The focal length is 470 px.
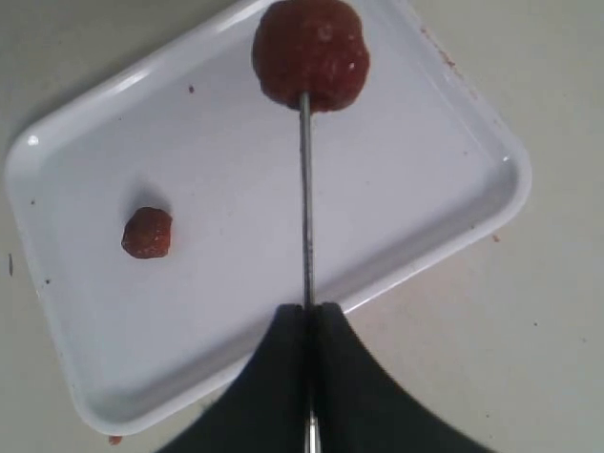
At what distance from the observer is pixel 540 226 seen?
0.235 metres

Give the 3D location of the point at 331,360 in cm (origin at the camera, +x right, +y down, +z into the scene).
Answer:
(0.6, 2.5, 9.0)

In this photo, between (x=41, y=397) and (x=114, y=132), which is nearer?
(x=41, y=397)

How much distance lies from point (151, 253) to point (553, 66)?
9.40 inches

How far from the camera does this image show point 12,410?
26.3 centimetres

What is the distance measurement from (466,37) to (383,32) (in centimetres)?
4.7

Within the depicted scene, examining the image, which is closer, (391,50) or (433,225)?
(433,225)

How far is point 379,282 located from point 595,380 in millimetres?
103

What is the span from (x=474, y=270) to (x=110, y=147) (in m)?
0.223

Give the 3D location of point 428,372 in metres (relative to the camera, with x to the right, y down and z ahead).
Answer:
(0.060, 0.069, 0.228)

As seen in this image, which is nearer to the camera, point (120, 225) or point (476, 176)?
point (476, 176)

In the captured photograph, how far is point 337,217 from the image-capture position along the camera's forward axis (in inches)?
9.95

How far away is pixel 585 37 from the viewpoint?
10.00 inches

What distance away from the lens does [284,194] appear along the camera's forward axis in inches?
10.30

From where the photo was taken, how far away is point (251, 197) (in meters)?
0.265

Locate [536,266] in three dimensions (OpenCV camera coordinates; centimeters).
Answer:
(11.3, 1.9, 23.1)

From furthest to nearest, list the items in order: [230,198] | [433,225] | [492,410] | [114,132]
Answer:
[114,132], [230,198], [433,225], [492,410]

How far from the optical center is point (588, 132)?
0.792ft

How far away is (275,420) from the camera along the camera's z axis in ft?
0.233

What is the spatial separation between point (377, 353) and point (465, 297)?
2.01 inches

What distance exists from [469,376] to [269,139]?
0.530 feet

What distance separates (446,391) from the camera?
0.225 meters

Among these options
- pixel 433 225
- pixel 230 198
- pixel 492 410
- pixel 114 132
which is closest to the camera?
pixel 492 410
